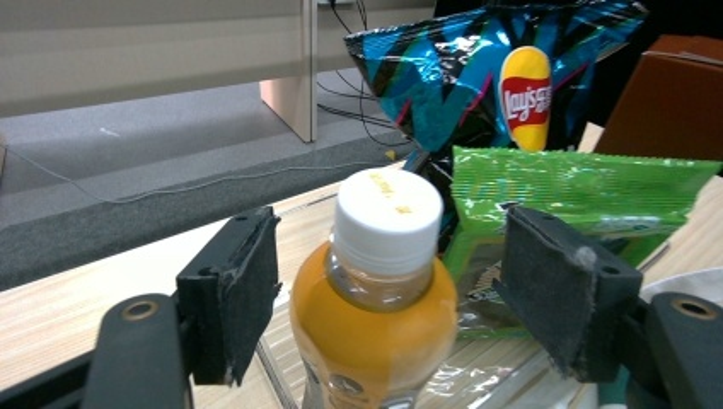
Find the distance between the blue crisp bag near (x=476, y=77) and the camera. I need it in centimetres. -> about 17.7 cm
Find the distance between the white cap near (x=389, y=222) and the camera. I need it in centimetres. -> about 9.5 cm
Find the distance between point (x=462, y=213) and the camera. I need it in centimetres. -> about 16.0 cm
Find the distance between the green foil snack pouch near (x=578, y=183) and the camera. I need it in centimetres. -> about 16.0 cm
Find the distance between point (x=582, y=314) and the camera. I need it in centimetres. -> about 7.1 cm
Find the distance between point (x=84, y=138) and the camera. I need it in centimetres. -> about 165.2 cm
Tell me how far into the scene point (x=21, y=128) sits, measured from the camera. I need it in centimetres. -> about 166.6 cm
